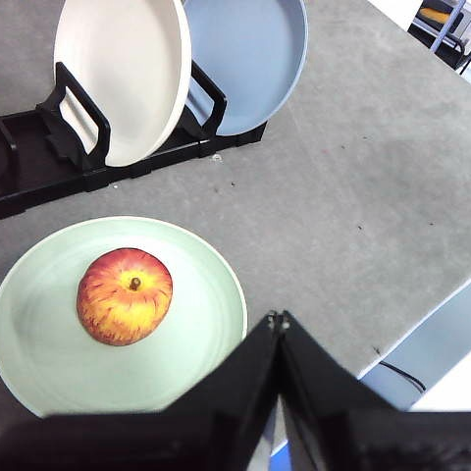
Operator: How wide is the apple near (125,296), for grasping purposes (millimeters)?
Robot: Roughly 68 millimeters.
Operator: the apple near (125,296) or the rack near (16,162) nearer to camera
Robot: The apple.
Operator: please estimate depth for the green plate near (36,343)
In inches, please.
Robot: Roughly 13.9 inches.
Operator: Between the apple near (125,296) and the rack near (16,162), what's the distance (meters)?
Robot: Roughly 0.166 meters.
